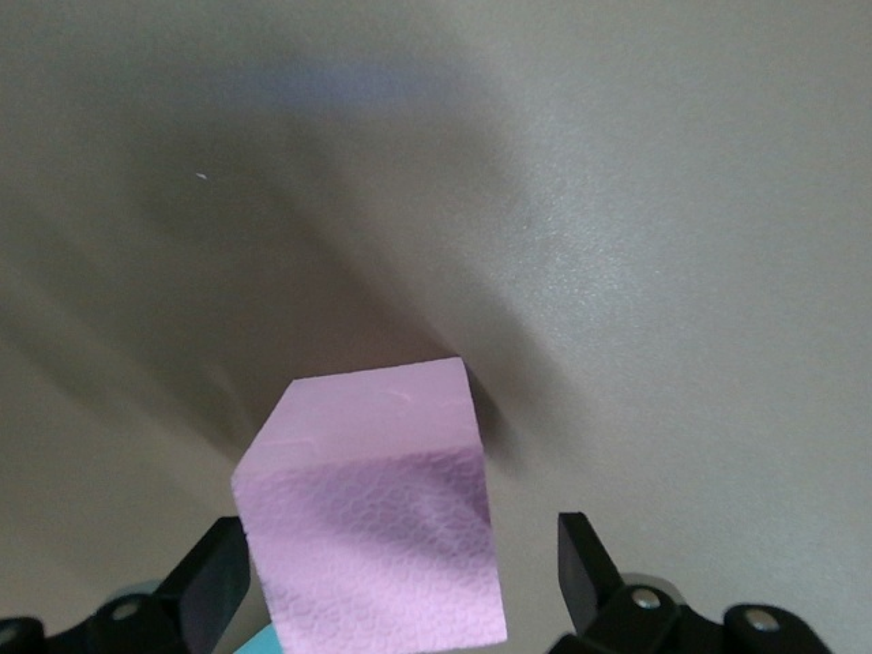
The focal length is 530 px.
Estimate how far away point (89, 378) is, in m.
0.179
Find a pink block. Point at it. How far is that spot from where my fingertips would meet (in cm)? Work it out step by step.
Where the fingertips would meet: pixel (404, 521), depth ≈ 16.4 cm
Pink block: pixel (359, 483), depth ≈ 12.0 cm
Forward = object depth - fingertip depth = 12.0 - 16.4 = -4.4 cm
Right of the fingertips ≈ -0.7 cm
Down from the fingertips ≈ -2.5 cm
Straight-line distance = √(forward² + right² + down²) = √((-4.4)² + (-0.7)² + (-2.5)²) = 5.1 cm
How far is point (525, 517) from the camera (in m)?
0.198
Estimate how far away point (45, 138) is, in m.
0.156
